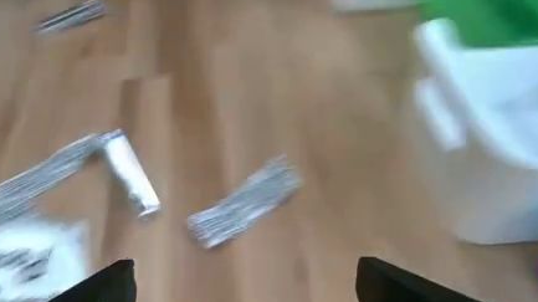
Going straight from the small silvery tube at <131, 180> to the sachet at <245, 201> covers 3.2 inches.
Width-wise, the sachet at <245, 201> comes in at 1.1 inches.
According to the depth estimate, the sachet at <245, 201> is 11.0 inches from the camera.
